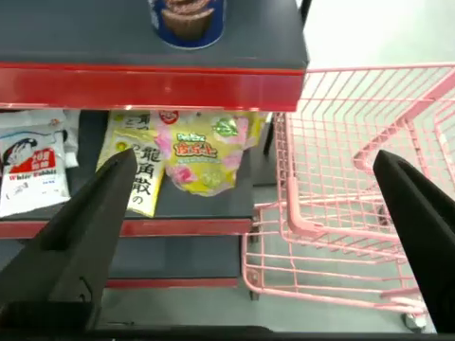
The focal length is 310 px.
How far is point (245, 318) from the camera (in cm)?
103.4
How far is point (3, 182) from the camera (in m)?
0.615
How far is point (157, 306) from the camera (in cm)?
103.3
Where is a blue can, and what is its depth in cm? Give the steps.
Location: (188, 20)
Edges: (153, 24), (224, 24)
Span in the image = 224 - 153 = 71 px
Actual span ≈ 5.9 cm
Depth = focal length * actual span / span in the image = 310 * 5.9 / 71 = 25.8 cm
